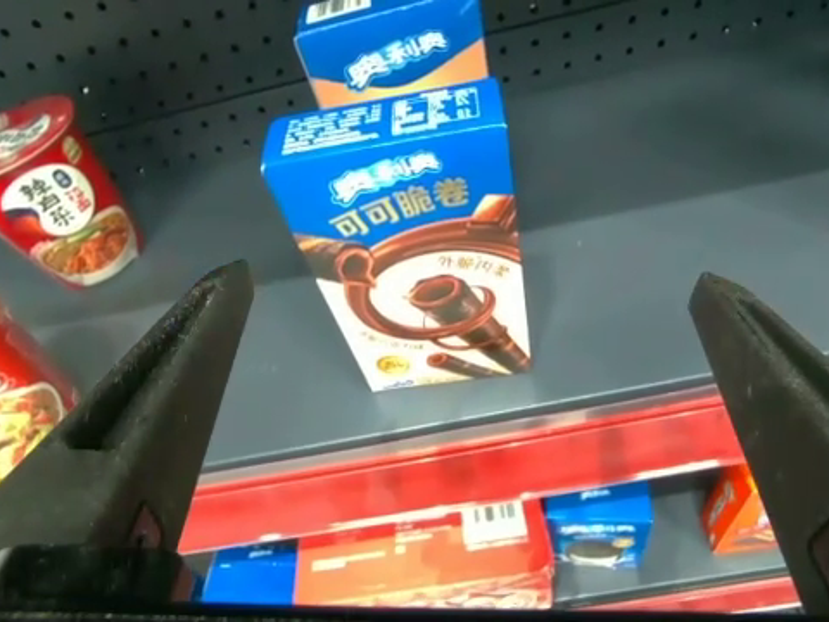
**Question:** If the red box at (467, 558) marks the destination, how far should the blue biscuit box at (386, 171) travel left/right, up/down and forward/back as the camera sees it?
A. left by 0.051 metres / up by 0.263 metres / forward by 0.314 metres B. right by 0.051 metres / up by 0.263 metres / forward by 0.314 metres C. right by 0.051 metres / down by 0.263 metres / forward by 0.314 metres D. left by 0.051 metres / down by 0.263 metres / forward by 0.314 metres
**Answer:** C

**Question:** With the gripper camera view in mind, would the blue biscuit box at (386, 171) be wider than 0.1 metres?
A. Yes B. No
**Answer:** B

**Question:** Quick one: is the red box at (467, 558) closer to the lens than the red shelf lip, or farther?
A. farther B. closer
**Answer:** A

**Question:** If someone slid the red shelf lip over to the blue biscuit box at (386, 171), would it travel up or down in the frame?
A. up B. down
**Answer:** A

